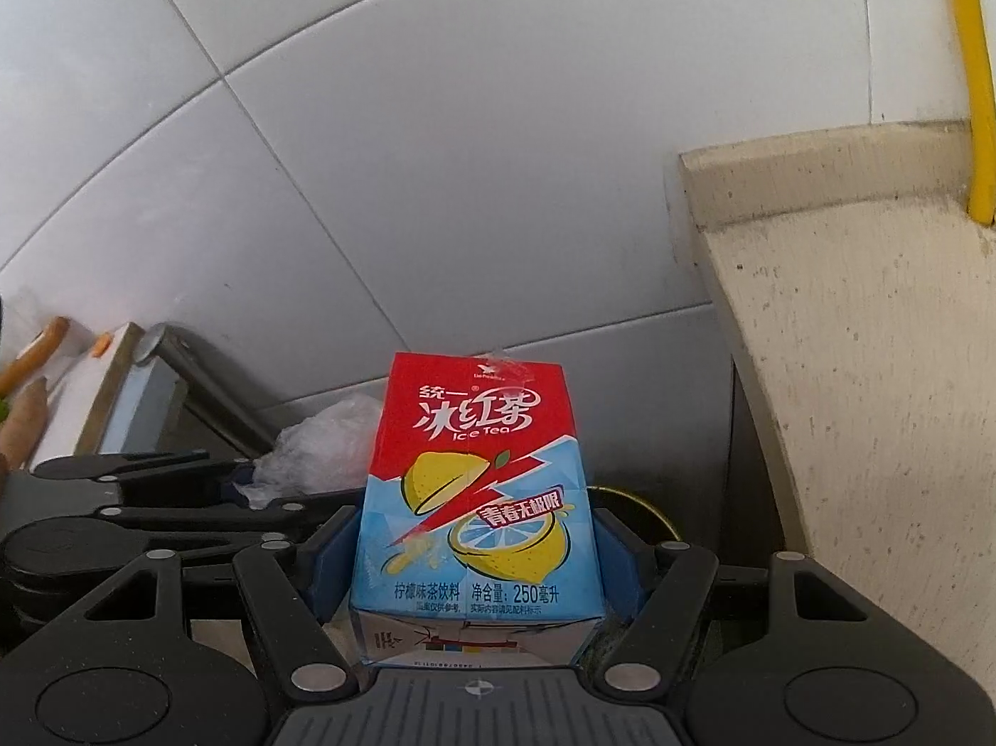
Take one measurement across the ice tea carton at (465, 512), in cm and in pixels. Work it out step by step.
True size ≈ 5.3 cm
Opposite edges: (364, 506), (590, 520)
Size in the image = √((590 - 364)² + (520 - 506)²) = 226 px
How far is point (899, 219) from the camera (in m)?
0.211
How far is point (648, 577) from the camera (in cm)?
9.7
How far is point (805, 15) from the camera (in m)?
0.168
